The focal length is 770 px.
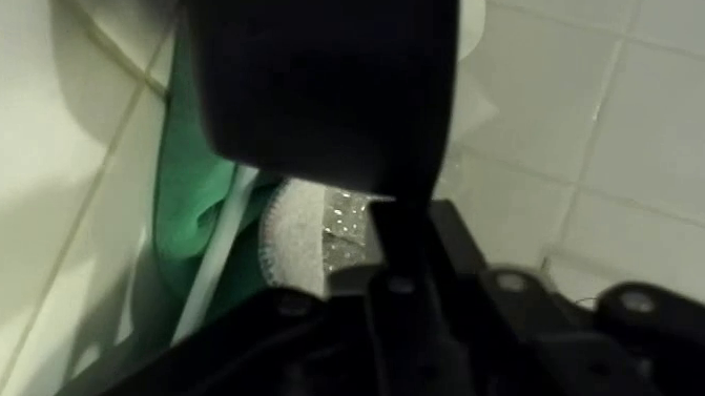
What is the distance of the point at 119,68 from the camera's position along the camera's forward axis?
0.175 m

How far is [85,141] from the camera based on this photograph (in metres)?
0.173

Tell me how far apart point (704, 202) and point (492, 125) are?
0.446 ft

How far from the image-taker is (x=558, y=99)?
0.529 metres

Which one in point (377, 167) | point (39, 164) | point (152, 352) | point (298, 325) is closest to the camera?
point (298, 325)

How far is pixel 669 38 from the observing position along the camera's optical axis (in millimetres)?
527

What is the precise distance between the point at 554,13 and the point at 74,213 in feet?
1.446

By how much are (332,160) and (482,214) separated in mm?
390

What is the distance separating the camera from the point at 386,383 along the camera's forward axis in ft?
0.318

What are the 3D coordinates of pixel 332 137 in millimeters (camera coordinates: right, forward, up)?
(-4, 134, 11)

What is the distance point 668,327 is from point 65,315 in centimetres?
14.0

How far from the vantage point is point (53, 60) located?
0.151 m

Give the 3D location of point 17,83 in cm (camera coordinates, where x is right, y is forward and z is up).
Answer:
(-6.5, 14.3, 2.2)

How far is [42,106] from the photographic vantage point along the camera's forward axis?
0.153 meters

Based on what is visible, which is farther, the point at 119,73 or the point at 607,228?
the point at 607,228

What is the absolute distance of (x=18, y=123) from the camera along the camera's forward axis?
0.483ft
